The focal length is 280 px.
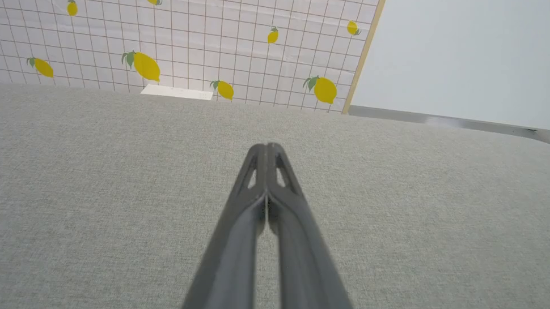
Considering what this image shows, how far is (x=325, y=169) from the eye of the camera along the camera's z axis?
0.308 m

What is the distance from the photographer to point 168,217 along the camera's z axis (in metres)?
0.223

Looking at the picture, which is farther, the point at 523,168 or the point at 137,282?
the point at 523,168

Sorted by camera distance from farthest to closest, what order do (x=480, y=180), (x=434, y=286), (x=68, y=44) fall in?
(x=68, y=44)
(x=480, y=180)
(x=434, y=286)

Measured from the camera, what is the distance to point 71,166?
0.813 feet

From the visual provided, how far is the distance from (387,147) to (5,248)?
1.283 feet

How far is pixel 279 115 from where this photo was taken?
400 mm

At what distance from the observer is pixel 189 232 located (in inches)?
8.49

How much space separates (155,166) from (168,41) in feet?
2.127

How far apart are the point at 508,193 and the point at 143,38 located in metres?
0.872

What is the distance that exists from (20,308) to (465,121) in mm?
1431

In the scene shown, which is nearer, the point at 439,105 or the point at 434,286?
the point at 434,286

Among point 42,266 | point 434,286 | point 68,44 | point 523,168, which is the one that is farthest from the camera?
point 68,44

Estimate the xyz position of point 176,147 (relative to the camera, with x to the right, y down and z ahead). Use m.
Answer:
(-0.106, -0.007, 0.294)

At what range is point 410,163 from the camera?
0.353m

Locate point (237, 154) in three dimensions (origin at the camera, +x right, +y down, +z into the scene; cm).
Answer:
(-4.1, 0.0, 30.5)

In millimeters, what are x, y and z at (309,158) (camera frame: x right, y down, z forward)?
(38, 4, 320)

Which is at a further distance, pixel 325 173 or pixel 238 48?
pixel 238 48

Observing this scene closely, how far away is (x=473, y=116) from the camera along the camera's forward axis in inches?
47.20

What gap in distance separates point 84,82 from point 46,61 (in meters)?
0.121

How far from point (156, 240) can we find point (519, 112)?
1.514 meters

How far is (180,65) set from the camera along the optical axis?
82.4 centimetres

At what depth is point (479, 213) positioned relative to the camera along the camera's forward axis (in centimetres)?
30.2
